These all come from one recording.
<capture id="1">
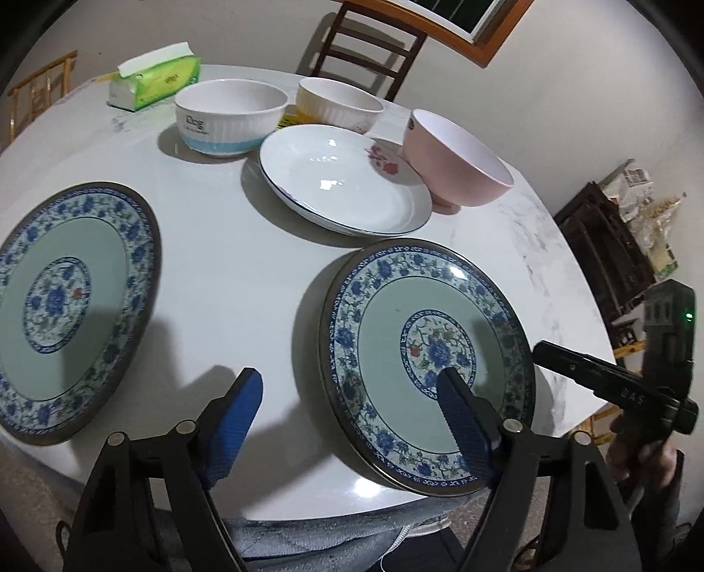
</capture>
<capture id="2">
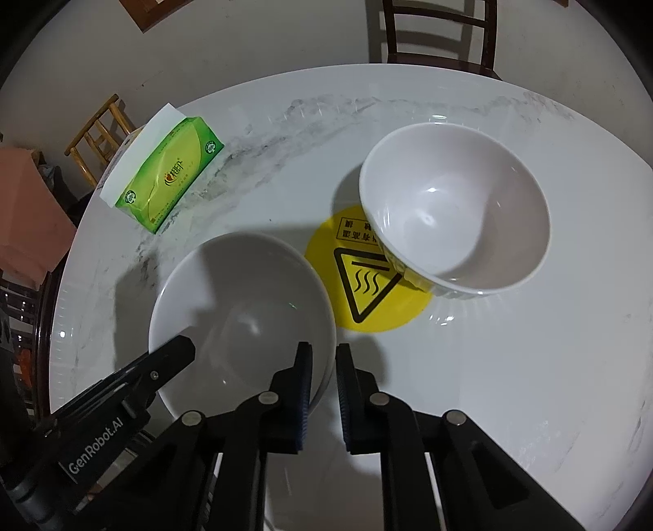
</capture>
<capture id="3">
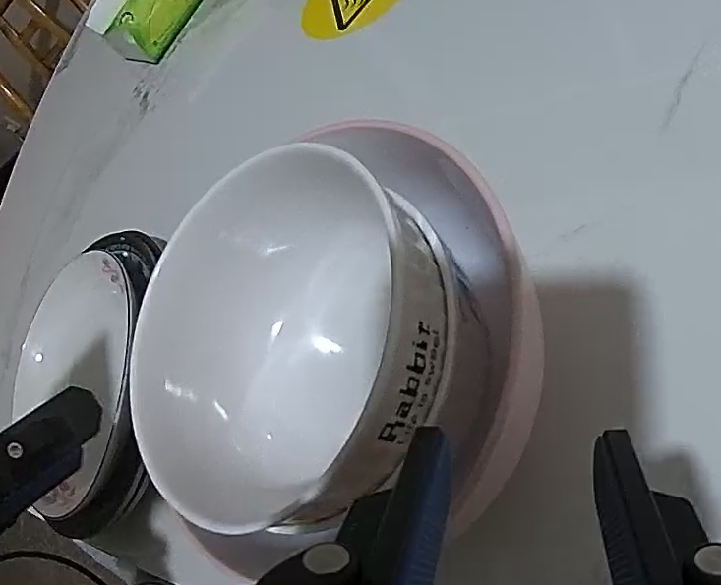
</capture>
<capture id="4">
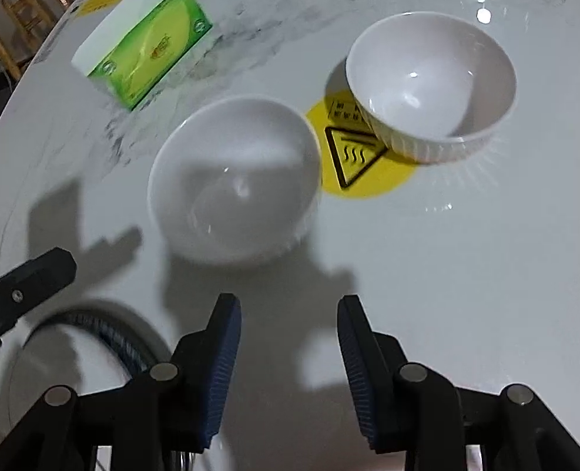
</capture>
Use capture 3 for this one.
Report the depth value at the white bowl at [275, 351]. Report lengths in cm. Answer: 22.1
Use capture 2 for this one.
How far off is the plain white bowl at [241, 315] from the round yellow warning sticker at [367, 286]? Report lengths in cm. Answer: 9.2
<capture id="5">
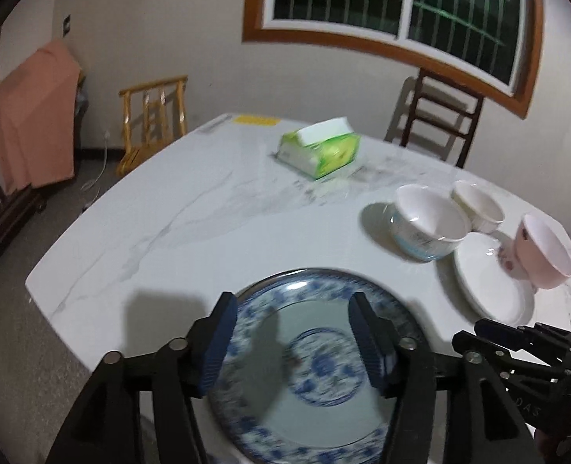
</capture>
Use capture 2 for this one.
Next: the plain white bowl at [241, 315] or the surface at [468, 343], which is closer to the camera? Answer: surface at [468, 343]
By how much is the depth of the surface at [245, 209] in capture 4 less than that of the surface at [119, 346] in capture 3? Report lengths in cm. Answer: 10.5
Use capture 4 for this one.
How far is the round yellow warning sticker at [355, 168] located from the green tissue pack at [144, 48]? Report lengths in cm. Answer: 24.0
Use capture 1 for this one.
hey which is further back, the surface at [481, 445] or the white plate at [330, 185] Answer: white plate at [330, 185]
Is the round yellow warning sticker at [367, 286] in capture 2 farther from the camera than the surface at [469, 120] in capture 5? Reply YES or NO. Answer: NO
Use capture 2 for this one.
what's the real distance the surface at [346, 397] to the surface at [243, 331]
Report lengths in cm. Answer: 11.4
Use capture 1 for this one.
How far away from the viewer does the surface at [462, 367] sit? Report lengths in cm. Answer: 19.3
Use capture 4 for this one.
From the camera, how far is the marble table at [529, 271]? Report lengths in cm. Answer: 20.4
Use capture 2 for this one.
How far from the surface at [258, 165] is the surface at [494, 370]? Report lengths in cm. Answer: 27.3
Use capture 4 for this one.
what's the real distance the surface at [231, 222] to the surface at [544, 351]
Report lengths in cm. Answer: 24.4
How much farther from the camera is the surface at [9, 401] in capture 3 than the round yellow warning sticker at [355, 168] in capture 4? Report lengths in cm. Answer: 24.8
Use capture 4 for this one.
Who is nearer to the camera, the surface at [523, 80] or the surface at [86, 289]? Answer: surface at [523, 80]
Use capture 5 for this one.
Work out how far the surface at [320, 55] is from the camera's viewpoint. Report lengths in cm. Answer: 89.3
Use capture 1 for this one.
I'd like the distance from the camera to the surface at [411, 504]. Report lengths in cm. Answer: 15.0
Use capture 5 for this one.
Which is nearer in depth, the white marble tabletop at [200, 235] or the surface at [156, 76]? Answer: white marble tabletop at [200, 235]
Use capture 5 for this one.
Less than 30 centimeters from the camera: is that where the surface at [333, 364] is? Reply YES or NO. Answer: YES
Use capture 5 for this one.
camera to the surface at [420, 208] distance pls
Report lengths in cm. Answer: 32.0
